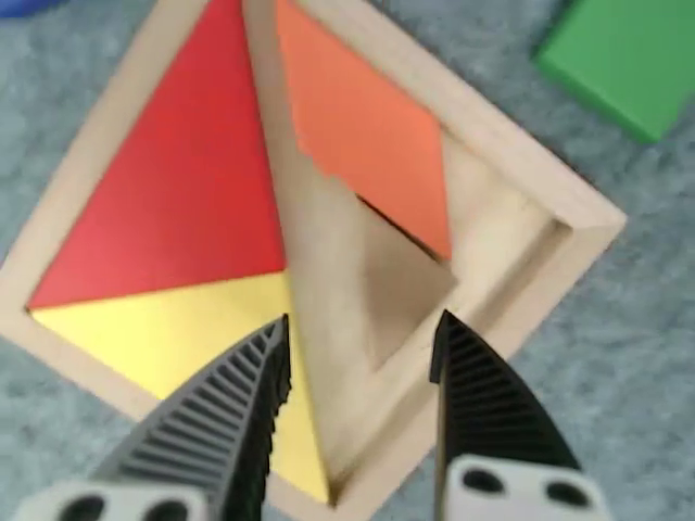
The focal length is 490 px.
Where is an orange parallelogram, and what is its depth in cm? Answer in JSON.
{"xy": [363, 142], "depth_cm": 12.2}
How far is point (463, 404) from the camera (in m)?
0.092
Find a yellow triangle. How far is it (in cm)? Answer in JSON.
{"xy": [178, 338], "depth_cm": 13.0}
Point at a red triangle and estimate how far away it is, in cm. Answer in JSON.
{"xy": [174, 207], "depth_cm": 12.4}
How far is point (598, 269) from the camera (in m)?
0.130
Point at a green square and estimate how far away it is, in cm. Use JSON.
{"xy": [623, 54], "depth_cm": 11.1}
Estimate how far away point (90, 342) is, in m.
0.132
